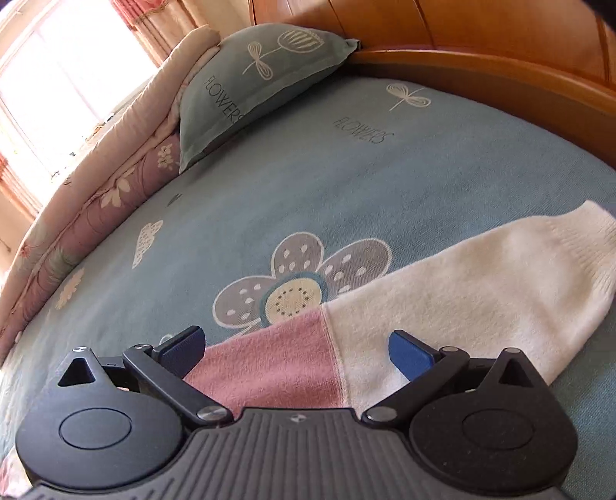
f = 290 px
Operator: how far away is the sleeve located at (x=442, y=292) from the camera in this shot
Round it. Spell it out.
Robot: Fifteen centimetres.
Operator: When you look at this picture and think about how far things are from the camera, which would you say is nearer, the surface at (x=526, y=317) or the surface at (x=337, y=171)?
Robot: The surface at (x=526, y=317).
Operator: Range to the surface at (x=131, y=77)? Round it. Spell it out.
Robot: One hundred sixty-three centimetres.
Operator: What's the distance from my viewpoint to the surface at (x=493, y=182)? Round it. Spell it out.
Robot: Eighteen centimetres.
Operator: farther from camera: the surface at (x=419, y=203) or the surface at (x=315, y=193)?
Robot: The surface at (x=315, y=193).
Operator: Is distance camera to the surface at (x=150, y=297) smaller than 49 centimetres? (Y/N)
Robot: Y.
